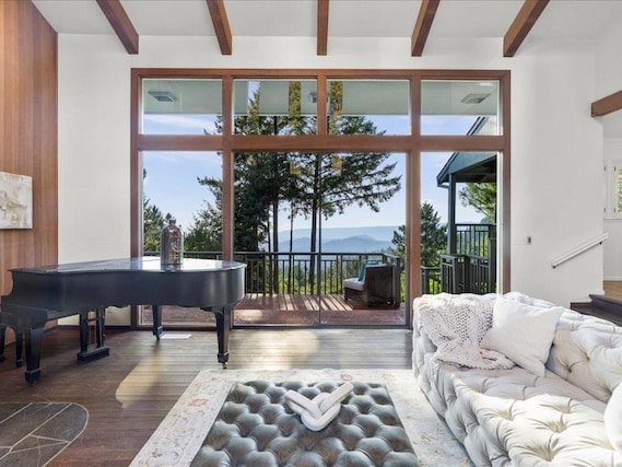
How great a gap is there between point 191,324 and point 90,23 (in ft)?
13.0

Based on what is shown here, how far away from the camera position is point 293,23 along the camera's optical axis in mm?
4336

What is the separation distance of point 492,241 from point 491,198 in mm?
578

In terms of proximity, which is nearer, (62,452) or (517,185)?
(62,452)

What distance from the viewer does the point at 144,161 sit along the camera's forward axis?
4603 mm

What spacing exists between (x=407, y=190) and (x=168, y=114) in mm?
3298

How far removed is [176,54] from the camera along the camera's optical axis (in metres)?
4.53

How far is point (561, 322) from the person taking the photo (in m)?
2.24

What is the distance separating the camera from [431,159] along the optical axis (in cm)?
458

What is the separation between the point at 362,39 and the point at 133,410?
470 cm

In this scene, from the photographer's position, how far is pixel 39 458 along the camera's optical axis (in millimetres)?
2045

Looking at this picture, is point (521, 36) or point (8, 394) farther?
point (521, 36)

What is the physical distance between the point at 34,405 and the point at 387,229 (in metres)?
3.95

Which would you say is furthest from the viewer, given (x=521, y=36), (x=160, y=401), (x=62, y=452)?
(x=521, y=36)

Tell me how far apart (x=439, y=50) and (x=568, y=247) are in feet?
10.00

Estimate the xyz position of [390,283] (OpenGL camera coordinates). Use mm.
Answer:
(1111, -698, -4820)

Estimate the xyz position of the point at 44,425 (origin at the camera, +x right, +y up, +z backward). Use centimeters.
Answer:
(-180, -130, -238)

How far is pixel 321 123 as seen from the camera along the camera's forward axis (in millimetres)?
4502

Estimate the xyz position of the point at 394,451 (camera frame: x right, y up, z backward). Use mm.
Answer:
(345, -901, -1439)

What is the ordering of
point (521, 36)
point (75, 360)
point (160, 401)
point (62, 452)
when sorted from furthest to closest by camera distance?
point (521, 36) > point (75, 360) > point (160, 401) > point (62, 452)

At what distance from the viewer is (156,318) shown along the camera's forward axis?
415cm

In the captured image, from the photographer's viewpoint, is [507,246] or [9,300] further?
[507,246]

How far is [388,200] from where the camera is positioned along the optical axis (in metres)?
4.65
